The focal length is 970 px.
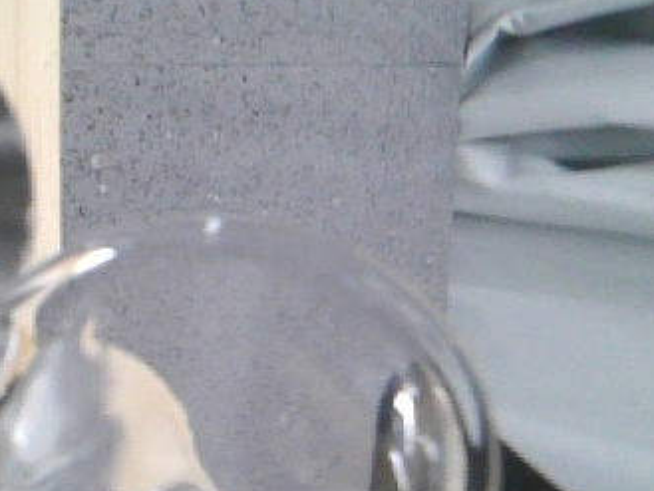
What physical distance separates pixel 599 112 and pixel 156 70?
0.849ft

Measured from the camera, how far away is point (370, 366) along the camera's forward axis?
106 mm

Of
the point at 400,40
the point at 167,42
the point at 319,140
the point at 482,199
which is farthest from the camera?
the point at 482,199

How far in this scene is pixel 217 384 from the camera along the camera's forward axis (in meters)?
0.111

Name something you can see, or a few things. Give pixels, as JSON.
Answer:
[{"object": "glass beaker", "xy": [205, 460]}]

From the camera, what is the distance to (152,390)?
10.9cm

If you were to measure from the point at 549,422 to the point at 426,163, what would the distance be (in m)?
0.162

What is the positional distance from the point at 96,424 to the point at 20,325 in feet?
0.051

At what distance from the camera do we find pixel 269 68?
393 millimetres

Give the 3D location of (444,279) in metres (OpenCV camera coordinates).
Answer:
(0.066, 0.019, 0.569)

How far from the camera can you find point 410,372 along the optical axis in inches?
4.05

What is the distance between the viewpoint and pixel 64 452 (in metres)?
0.106

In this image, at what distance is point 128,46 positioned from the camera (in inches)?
12.60

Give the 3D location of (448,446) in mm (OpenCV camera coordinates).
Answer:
(12, 19, 98)

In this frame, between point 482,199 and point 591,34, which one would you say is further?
point 482,199

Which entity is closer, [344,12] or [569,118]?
[344,12]

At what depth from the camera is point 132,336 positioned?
106 mm
